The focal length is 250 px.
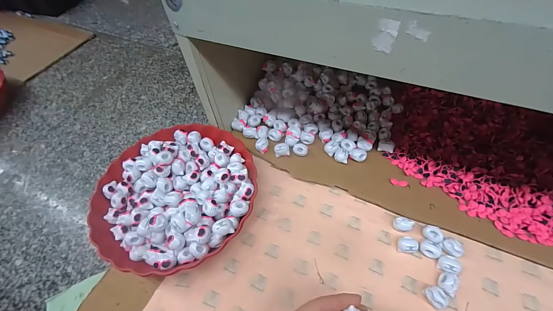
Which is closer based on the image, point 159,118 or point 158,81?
point 159,118

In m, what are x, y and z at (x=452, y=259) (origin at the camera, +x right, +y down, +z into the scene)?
(0.228, 0.135, 0.324)

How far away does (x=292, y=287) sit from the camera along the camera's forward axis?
0.329 meters

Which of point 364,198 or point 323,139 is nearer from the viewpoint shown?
point 364,198

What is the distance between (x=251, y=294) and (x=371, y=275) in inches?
6.30

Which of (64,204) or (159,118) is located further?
(159,118)

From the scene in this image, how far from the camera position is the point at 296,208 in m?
0.392

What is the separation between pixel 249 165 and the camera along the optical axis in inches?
15.59

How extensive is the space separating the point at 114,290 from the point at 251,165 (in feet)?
0.833

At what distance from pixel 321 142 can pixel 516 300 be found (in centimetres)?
32.3

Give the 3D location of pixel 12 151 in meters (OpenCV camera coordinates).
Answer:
(-0.525, -0.009, 0.496)

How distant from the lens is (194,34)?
0.294 m

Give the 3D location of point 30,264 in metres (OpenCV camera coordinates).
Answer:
(-0.368, 0.162, 0.373)

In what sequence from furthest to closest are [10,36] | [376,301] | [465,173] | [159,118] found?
[10,36], [159,118], [465,173], [376,301]

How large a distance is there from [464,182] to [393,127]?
0.139 metres

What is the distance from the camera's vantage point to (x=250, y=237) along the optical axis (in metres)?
0.373

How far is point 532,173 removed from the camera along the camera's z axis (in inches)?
14.39

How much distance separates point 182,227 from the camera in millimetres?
333

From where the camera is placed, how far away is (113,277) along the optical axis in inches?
13.92

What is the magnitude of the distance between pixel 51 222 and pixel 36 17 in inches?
31.23

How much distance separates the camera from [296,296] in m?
0.322

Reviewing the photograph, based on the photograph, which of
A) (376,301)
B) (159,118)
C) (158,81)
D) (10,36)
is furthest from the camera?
(10,36)

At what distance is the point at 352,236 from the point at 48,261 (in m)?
0.452
